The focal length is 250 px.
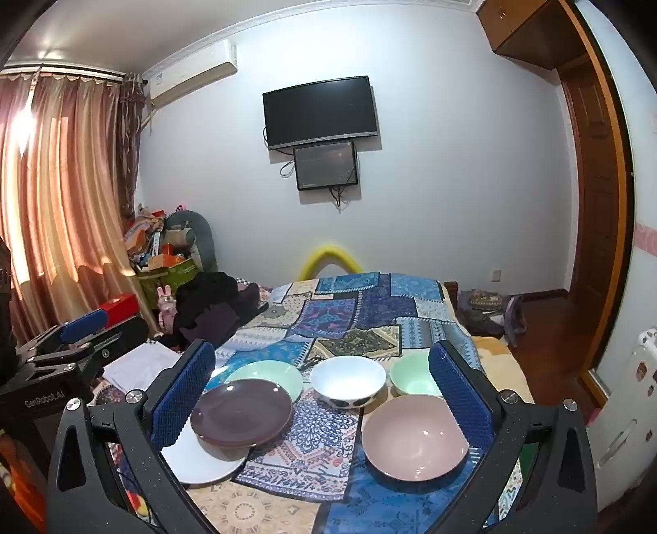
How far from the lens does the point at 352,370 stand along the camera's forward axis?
18.82 inches

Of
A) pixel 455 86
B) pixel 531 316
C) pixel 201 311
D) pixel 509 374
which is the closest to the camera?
pixel 509 374

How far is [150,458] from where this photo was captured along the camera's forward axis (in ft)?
0.130

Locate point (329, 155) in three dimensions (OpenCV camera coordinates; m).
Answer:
(0.052, -0.712, 1.420)

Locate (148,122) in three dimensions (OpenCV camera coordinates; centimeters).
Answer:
(-154.5, -134.5, 158.0)

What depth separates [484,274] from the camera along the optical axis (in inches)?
61.04

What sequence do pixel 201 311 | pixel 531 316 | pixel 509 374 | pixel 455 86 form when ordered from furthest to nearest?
pixel 531 316
pixel 455 86
pixel 201 311
pixel 509 374

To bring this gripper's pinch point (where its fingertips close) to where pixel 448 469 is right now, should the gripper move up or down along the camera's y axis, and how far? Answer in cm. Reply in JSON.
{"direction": "down", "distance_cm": 20.3}

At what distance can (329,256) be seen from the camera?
5.502 feet

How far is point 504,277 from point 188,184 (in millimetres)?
2509

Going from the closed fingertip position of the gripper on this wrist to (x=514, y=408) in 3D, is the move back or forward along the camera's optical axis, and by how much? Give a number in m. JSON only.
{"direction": "back", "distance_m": 0.074}

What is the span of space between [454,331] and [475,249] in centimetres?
118.6

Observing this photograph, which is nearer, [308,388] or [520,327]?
[308,388]

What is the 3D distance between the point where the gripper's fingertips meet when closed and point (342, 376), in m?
0.386

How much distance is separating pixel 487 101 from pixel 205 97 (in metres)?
2.051

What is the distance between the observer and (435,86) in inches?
47.11

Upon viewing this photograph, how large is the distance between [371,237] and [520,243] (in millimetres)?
1137

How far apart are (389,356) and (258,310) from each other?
62.6cm

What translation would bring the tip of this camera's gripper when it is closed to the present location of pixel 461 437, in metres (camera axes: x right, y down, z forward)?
(0.189, 0.187, 0.122)

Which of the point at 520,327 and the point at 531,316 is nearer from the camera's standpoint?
the point at 520,327

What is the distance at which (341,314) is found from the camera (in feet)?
2.704

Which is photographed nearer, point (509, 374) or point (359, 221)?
point (509, 374)

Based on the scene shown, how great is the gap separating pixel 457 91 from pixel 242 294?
1784mm

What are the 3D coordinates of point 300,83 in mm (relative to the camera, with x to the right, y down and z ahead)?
(-140, -1262, 1347)

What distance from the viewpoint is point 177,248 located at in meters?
1.620

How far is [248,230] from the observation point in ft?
5.701

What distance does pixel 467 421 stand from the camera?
7.0 cm
